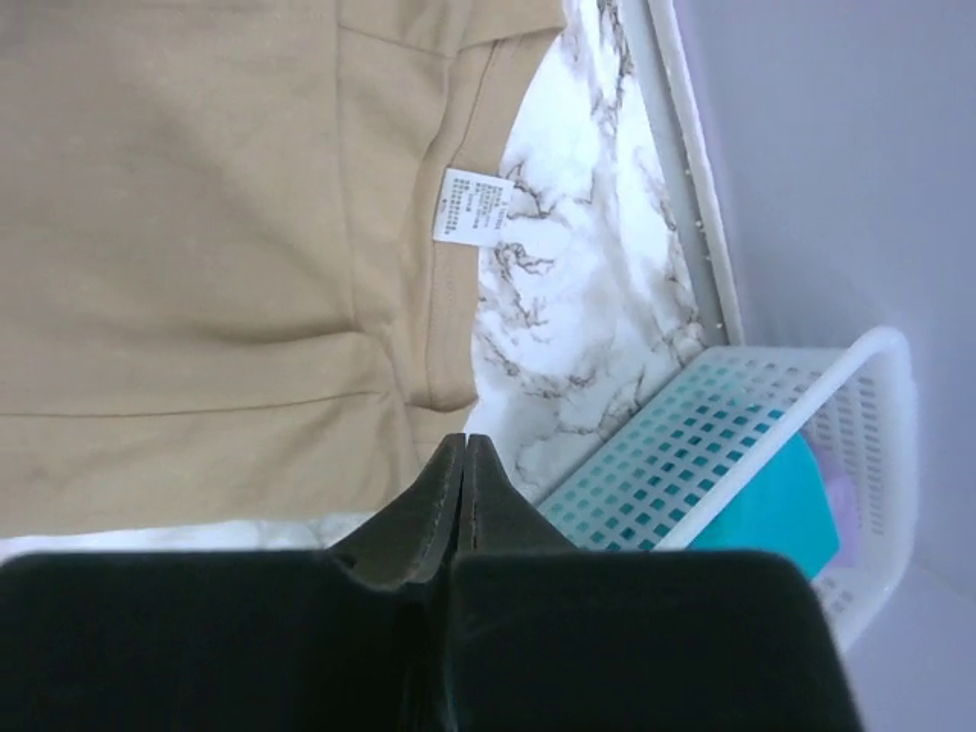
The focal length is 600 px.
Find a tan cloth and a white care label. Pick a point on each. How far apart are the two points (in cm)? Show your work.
Tan cloth: at (235, 311), depth ≈ 23.3 cm
White care label: at (473, 202), depth ≈ 27.0 cm
Gap across the image ≈ 10.6 cm
Depth gap = 27.0 − 23.3 = 3.7 cm
Distance = √(gap across the image² + depth gap²) = √(10.6² + 3.7²) = 11.2 cm
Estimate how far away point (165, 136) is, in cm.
20.0
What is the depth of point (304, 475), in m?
0.274
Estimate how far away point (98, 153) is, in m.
0.193
